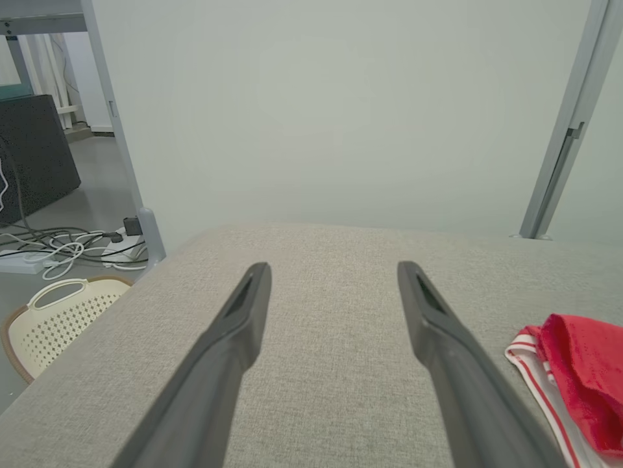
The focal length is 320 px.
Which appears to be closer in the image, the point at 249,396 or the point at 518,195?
the point at 249,396

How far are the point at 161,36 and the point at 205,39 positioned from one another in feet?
0.311

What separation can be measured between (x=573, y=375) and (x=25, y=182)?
67.93 inches

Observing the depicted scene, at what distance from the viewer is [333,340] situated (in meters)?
0.272

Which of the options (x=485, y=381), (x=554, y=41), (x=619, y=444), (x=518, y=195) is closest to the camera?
(x=485, y=381)

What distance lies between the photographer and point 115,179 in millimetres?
1846

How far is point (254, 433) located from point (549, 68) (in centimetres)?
76.9

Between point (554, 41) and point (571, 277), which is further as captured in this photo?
point (554, 41)

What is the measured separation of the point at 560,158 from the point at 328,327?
2.267 feet

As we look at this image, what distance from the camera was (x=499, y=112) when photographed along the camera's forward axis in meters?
0.622

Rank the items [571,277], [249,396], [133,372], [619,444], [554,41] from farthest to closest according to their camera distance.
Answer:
[554,41]
[571,277]
[133,372]
[249,396]
[619,444]

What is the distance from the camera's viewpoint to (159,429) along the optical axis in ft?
0.181

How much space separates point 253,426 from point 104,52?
0.846 m

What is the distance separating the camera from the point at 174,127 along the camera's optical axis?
780 millimetres

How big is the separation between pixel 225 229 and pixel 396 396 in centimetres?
36.8

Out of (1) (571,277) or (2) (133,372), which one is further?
(1) (571,277)

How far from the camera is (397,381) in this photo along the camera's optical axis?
0.757ft

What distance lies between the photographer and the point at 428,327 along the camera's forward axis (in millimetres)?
77

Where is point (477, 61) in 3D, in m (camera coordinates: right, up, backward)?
(0.324, 0.338, -0.593)

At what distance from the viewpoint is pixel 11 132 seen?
4.028 feet

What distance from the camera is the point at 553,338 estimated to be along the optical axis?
208 millimetres

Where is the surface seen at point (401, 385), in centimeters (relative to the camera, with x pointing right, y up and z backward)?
(6.8, -11.4, -22.7)

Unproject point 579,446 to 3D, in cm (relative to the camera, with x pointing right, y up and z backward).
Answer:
(17.4, -13.9, -17.6)
